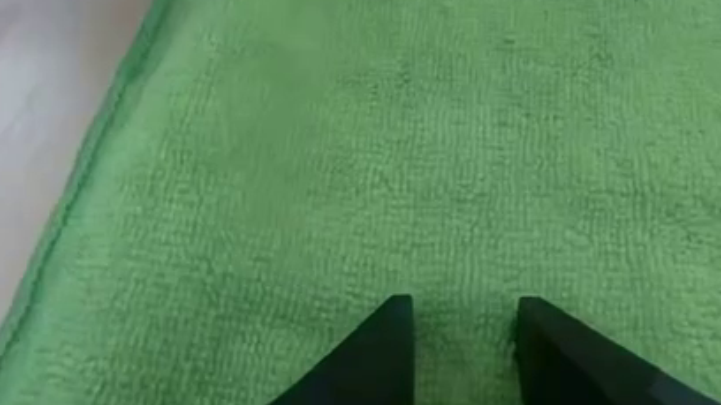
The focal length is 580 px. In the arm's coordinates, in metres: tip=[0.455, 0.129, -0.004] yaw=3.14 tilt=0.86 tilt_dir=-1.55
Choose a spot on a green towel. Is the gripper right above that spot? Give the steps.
Green towel: at (628, 117)
Where the gripper would land: (480, 332)
Error right in the image ≈ 0.035 m
Error up in the image ≈ 0.050 m
Image right, in the arm's axes = (cos(yaw), sin(yaw)) = (cos(3.14), sin(3.14)) = (-1.000, 0.002)
Image up, in the arm's axes = (-sin(yaw), cos(yaw)) = (-0.002, -1.000)
Move = error right * image right + error up * image up = 0.035 * (-1.000, 0.002) + 0.050 * (-0.002, -1.000) = (-0.035, -0.050) m
Goal = tip + move = (0.455, 0.129) + (-0.035, -0.050) = (0.420, 0.079) m
Distance to move = sqrt((-0.035)^2 + (-0.050)^2) = 0.061 m
Lined up (within 0.02 m)? 0.061 >= 0.02, so no
